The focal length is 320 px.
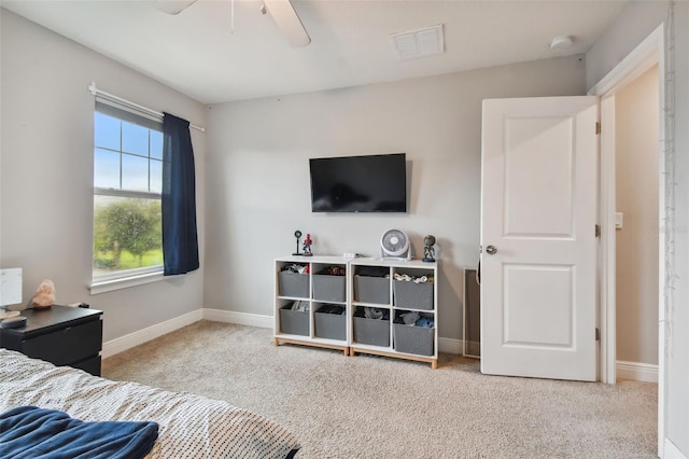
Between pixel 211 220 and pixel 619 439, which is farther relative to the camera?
pixel 211 220

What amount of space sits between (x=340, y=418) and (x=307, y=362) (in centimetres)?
81

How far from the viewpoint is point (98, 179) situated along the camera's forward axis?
267 centimetres

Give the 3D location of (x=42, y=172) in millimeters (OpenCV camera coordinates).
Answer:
(-2106, -394, 2262)

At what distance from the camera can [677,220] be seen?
59.2 inches

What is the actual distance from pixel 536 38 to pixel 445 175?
1.15m

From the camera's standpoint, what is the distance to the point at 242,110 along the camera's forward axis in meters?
3.55

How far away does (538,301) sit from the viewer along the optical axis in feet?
7.73

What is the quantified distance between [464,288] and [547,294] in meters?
0.62

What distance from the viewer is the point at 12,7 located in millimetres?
2039

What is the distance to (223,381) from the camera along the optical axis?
231cm

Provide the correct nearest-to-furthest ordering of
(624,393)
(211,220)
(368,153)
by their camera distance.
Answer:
(624,393)
(368,153)
(211,220)

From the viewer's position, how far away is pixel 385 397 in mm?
2119

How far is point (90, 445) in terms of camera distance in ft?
2.45

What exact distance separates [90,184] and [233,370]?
72.7 inches

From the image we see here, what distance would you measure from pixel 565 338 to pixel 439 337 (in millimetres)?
942

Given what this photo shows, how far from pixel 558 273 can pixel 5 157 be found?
12.4ft

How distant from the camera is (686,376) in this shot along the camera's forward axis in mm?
1433

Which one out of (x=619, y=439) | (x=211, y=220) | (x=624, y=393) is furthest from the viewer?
(x=211, y=220)

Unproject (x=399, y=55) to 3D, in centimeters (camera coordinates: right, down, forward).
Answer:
(43, -136, 254)

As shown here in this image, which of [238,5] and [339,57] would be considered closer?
[238,5]

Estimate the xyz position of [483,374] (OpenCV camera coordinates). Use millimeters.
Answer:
(1042, 1082, 2424)
